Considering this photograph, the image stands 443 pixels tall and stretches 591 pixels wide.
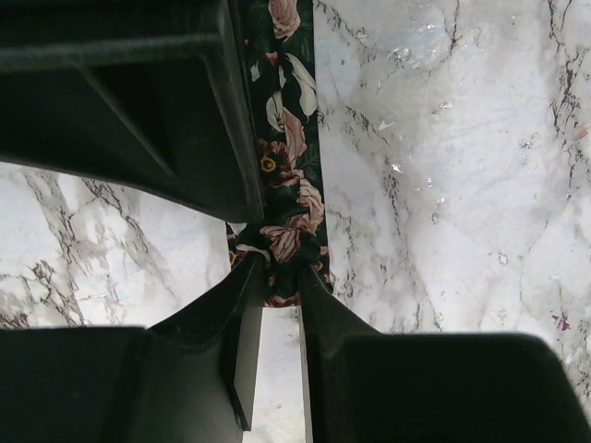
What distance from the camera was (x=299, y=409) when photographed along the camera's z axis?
23.3 cm

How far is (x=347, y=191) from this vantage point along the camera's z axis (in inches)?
6.57

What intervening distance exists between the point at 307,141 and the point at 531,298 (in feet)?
0.481

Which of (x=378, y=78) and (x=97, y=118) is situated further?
(x=378, y=78)

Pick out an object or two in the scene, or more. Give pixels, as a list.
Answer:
- tie [294,198]

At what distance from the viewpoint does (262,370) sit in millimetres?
218

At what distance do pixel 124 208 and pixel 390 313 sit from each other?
0.147 meters

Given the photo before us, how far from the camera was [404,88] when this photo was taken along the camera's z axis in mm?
147

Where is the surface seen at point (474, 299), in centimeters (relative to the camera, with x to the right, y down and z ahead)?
(9.4, 3.9, 19.2)

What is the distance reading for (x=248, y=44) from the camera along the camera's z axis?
13.9 cm

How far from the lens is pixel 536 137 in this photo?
6.07 inches

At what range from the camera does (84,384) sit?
0.033 m

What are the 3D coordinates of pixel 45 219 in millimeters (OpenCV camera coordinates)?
(-124, -3, 176)

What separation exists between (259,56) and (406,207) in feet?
0.303

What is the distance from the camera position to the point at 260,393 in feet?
0.745

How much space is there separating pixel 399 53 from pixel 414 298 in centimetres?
12.0

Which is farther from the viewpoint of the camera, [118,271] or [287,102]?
[118,271]
